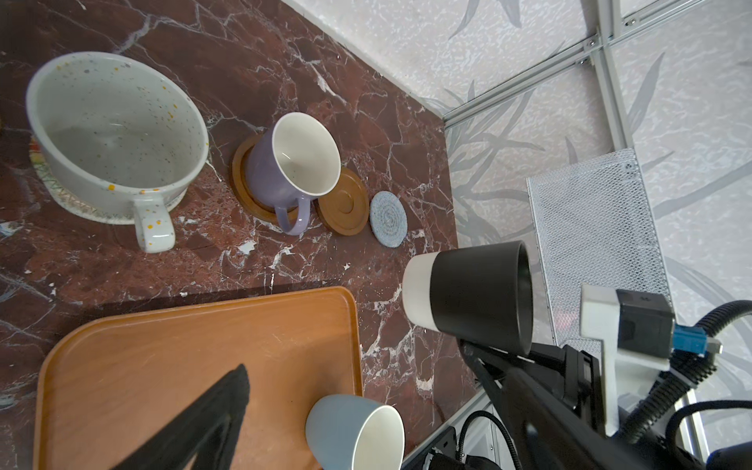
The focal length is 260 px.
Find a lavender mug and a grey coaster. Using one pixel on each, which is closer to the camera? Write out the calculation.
Lavender mug: pixel (293, 165), depth ≈ 36.6 cm
Grey coaster: pixel (387, 217), depth ≈ 51.3 cm
Compare the depths: 36.6 < 51.3
Answer: lavender mug
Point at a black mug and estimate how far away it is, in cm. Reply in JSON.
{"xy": [466, 288], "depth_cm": 22.1}
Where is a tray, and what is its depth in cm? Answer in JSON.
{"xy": [129, 369], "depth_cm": 23.0}
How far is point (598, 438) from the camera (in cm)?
6.3
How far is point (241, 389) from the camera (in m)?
0.091
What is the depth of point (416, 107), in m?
0.676
